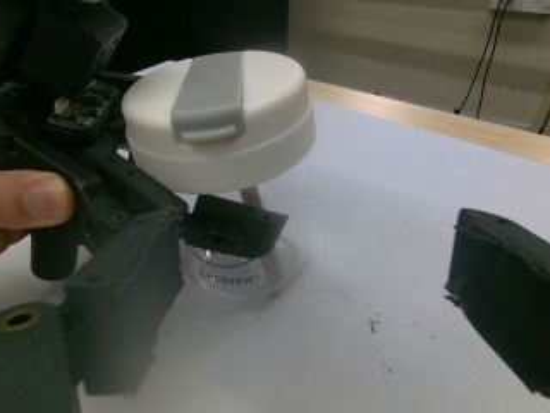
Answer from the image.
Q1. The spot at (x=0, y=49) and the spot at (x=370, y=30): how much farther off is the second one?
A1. 128cm.

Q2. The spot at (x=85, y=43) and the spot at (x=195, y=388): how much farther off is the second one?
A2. 4cm.

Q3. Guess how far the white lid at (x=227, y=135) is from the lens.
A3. 13cm.

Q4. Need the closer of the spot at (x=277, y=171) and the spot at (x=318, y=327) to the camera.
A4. The spot at (x=277, y=171).

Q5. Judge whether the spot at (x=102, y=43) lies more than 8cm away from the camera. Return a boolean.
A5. True

